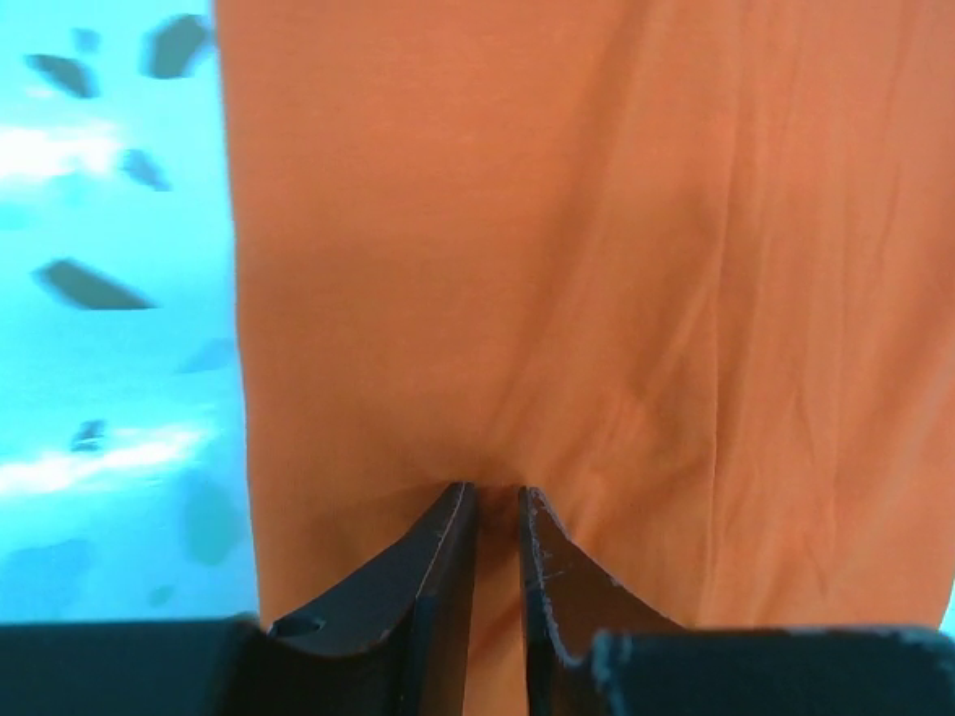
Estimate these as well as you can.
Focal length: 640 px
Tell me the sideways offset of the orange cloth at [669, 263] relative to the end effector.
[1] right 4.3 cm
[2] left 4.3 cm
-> [1] right 4.3 cm
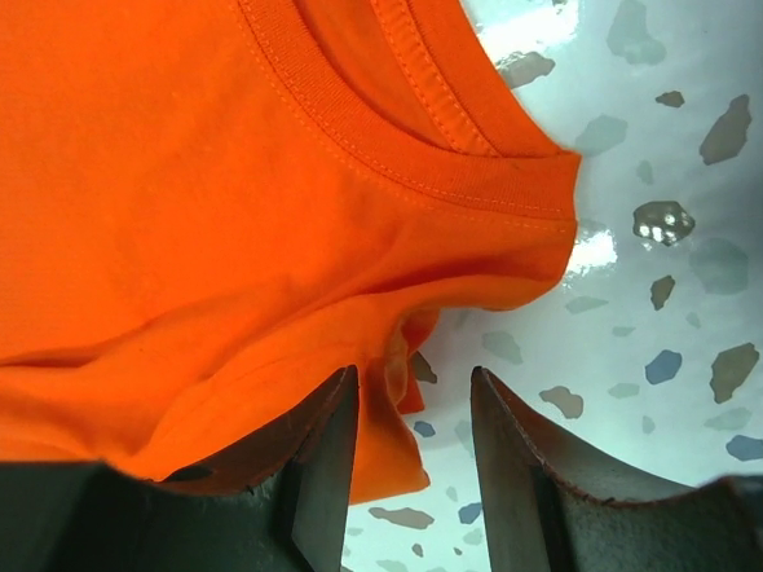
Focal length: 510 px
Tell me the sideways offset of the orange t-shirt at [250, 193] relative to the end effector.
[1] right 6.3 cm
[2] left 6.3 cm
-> [2] left 6.3 cm
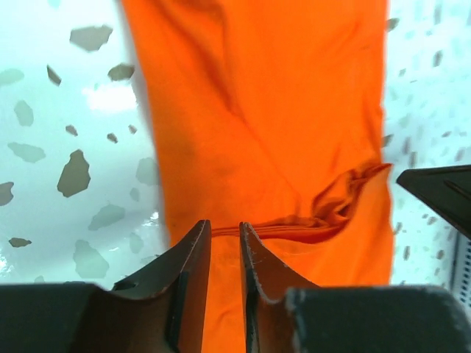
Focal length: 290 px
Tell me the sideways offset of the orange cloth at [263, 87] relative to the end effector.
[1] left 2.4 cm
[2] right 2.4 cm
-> [2] right 2.4 cm
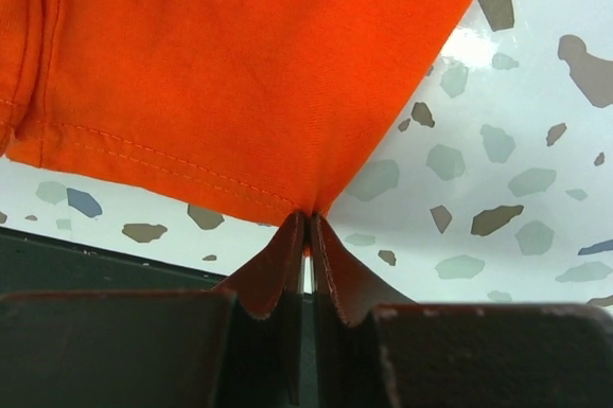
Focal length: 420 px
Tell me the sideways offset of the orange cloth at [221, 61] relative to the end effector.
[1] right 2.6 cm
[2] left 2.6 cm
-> [2] left 2.6 cm
